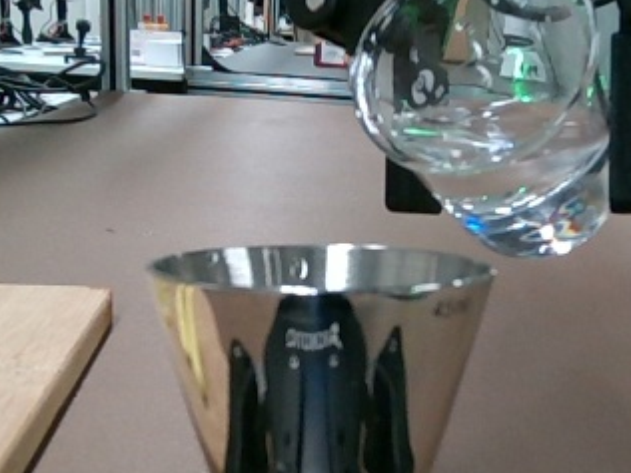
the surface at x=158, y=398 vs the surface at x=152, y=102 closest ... The surface at x=158, y=398
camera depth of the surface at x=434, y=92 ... 18.8 cm
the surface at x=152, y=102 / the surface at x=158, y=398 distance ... 99.2 cm
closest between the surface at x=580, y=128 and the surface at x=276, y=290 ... The surface at x=276, y=290
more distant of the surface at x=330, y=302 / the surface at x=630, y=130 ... The surface at x=630, y=130
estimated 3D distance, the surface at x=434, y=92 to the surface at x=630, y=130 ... 5.3 cm
